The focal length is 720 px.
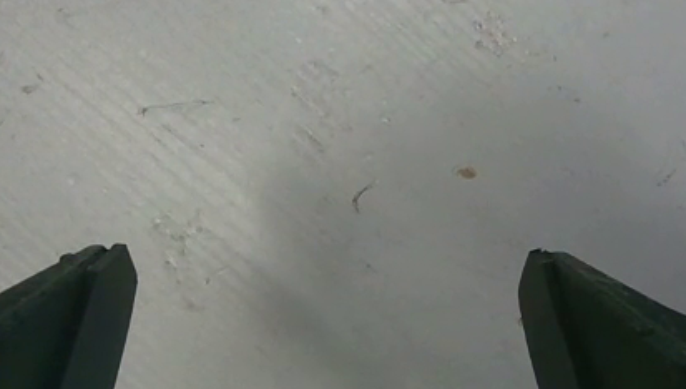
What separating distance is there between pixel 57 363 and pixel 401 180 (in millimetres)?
106

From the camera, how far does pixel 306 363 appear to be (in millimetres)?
205

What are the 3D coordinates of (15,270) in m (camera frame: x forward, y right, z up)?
(0.215, -0.098, -0.023)

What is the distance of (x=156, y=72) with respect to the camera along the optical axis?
200 mm

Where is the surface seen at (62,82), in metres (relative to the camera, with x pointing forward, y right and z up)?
(0.205, -0.080, 0.032)

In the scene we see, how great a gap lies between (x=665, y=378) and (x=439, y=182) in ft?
0.357

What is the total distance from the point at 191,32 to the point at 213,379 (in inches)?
3.91

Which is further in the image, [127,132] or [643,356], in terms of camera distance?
[127,132]

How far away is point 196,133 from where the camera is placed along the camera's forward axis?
20.1cm

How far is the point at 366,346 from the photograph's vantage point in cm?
20.2

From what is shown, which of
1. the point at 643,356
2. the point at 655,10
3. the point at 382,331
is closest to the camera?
the point at 643,356

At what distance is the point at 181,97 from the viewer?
0.657ft

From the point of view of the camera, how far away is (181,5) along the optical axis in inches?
7.74

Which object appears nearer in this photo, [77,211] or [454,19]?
[454,19]

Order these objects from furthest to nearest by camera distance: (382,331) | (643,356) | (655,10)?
(382,331), (655,10), (643,356)

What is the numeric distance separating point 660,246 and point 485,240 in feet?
0.145

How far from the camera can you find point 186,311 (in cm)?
20.9

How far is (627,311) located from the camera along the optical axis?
104 mm

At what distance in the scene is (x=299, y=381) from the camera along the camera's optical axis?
206 millimetres

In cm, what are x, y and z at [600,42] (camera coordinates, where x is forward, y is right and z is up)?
(18.1, 6.5, 3.8)

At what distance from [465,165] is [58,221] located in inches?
4.67

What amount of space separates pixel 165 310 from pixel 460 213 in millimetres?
89

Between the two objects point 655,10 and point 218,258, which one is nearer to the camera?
point 655,10
